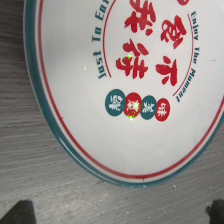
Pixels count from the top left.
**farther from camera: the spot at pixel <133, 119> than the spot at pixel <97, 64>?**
Yes

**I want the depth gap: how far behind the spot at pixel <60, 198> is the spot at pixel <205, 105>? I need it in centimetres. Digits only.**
3.7

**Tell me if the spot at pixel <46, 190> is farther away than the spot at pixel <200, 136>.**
No

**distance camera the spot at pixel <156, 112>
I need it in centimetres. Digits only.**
19.5

